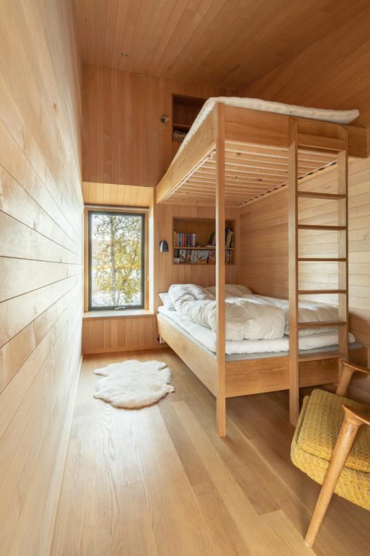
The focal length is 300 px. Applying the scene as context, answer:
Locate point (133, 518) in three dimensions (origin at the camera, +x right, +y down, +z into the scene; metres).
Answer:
(-0.23, 1.07, 1.32)

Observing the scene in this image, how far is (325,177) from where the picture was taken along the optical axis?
2.75 m

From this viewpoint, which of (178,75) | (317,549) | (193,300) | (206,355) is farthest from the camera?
(178,75)

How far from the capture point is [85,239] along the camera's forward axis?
417cm

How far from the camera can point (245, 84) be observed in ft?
13.1

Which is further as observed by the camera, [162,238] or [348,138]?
[162,238]

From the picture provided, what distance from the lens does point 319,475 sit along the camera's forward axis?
1224 millimetres

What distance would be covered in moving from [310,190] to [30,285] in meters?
2.82

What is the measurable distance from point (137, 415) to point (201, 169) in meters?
2.08

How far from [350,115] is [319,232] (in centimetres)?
101

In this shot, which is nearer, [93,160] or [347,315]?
[347,315]

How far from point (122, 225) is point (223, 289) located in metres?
2.83

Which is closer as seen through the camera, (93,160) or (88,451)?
(88,451)

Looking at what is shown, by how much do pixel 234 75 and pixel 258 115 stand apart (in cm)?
243

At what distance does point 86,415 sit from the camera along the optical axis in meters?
2.23

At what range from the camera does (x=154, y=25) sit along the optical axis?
2.91 m

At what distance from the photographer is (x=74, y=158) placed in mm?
2219

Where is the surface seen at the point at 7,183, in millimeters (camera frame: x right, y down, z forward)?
(-368, -196, 615)

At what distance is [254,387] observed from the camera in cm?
201

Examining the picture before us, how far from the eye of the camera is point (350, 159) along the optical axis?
7.78ft

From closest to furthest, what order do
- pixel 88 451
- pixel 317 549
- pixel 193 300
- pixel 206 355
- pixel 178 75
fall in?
pixel 317 549
pixel 88 451
pixel 206 355
pixel 193 300
pixel 178 75

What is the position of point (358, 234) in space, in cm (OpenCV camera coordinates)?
(139, -35, 237)

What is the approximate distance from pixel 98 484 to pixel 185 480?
45cm
